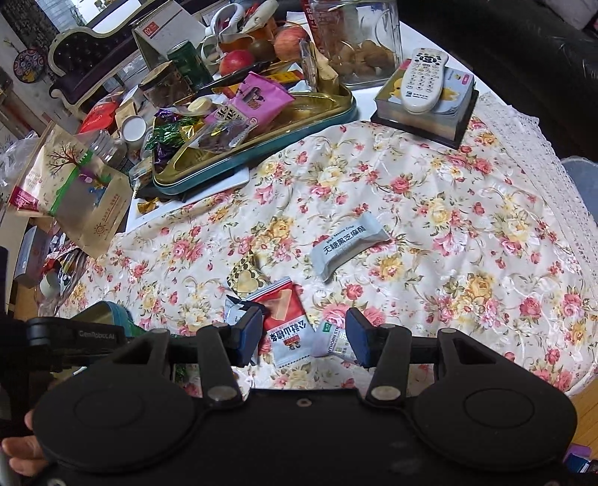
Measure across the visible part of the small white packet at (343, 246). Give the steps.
True span: about 8.0 cm
Edges: (313, 267), (380, 223)
Apparent span = sqrt((380 - 313)^2 + (267 - 223)^2) = 80 px
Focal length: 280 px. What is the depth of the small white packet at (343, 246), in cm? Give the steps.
Depth = focal length * true span / apparent span = 280 * 8.0 / 80 = 28.0 cm
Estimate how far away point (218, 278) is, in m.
0.31
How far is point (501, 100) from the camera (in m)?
0.31
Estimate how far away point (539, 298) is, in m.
0.20
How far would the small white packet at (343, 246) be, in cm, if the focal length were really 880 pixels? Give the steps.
Depth = focal length * true span / apparent span = 880 * 8.0 / 80 = 88.0 cm
